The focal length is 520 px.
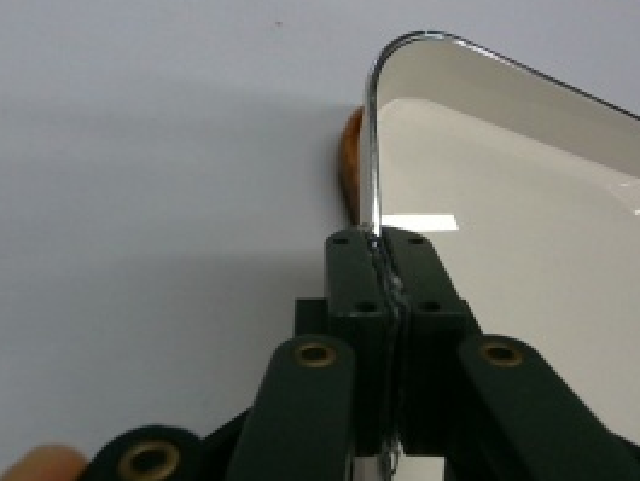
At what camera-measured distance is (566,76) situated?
14.09 inches

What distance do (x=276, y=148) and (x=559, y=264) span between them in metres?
0.110

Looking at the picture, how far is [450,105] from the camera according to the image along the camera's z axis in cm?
18.1

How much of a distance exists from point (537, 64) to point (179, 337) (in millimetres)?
308

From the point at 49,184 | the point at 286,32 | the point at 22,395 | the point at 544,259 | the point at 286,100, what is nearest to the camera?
the point at 22,395

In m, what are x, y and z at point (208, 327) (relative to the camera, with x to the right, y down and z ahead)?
(-0.032, 0.025, 0.153)

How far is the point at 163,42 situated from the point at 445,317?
0.167 m

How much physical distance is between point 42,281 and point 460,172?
0.427 feet

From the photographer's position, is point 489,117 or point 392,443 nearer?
point 392,443

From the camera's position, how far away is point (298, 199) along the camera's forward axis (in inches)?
7.58

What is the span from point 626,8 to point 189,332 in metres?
0.554

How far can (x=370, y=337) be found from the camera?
0.246 feet

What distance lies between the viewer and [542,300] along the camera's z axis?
172 millimetres

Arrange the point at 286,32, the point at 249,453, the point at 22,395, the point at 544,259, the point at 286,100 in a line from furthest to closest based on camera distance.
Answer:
the point at 286,32 > the point at 286,100 > the point at 544,259 > the point at 22,395 > the point at 249,453

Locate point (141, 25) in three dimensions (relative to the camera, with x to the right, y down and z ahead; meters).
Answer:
(-0.067, -0.081, 0.195)

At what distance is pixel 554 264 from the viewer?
17.9 centimetres

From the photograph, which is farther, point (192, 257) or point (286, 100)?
point (286, 100)

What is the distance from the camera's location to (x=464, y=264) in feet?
0.534

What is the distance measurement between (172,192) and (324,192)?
0.193ft

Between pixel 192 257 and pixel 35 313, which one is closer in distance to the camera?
pixel 35 313

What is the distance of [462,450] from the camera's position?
7.1 cm

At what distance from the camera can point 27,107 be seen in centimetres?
15.7

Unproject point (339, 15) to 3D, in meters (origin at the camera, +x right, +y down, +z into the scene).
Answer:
(0.010, -0.114, 0.262)
